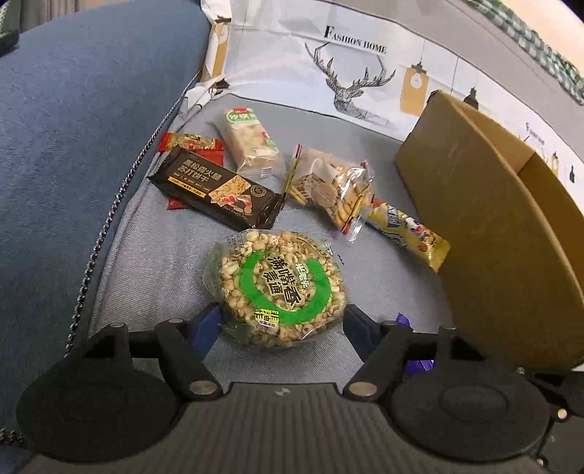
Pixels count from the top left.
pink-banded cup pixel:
not visible
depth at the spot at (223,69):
41 centimeters
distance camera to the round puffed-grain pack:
14 centimeters
